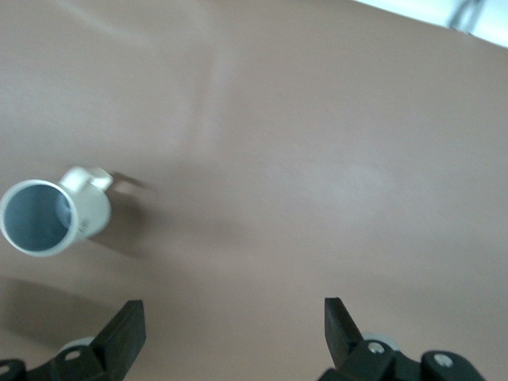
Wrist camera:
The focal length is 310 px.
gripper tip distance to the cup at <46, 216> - 33.1 cm
